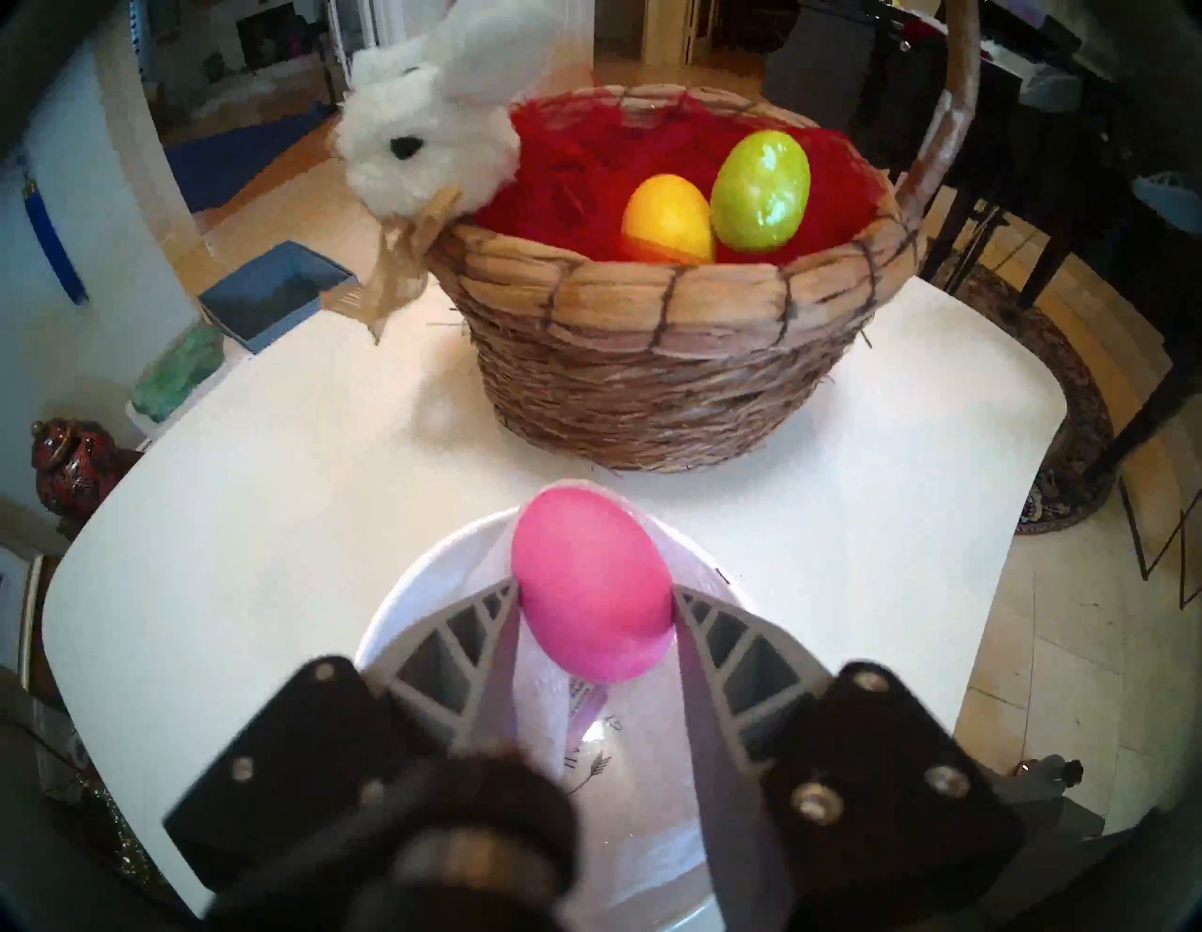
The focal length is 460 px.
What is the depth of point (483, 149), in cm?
13.8
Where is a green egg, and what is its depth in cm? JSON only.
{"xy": [761, 192], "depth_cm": 14.7}
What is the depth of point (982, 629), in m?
0.20
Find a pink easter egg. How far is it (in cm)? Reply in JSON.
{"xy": [592, 592], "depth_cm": 11.3}
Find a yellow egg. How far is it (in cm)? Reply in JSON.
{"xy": [666, 218], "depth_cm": 16.4}
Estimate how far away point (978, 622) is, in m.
0.20
